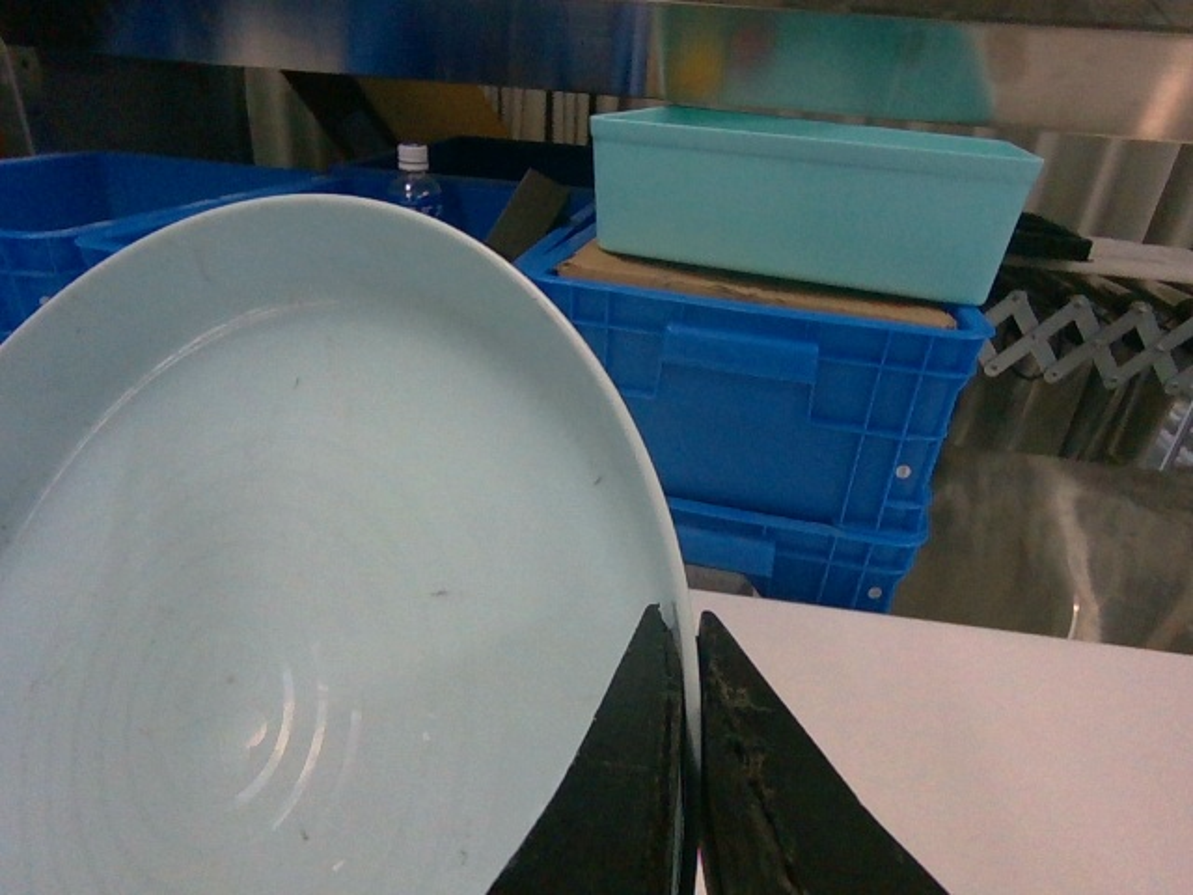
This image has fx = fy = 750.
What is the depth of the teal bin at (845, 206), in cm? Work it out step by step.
Physical size ~ 30.1 cm
Endpoints: (596, 175), (1012, 227)
Apparent size = sqrt((1012 - 596)**2 + (227 - 175)**2) = 419 px
Depth = focal length * physical size / apparent size = 750 * 30.1 / 419 = 53.9 cm
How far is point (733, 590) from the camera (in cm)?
60.5
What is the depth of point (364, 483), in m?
0.132
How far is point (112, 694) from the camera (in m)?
0.135
